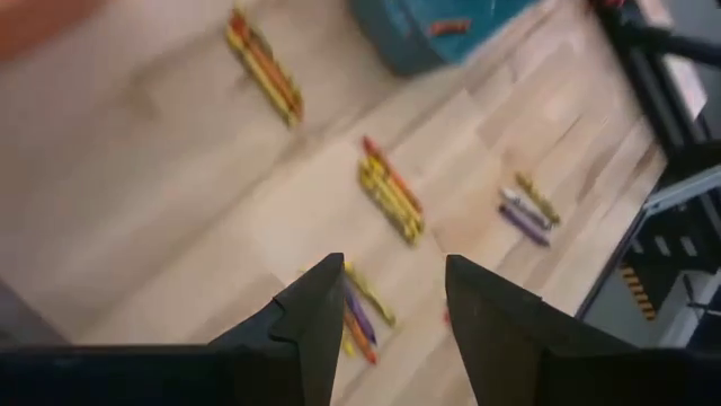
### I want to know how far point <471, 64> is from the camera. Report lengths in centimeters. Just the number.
40.9

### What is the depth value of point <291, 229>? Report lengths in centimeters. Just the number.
31.0

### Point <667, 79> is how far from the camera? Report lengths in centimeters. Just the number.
56.9

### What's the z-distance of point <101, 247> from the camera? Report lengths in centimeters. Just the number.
25.1

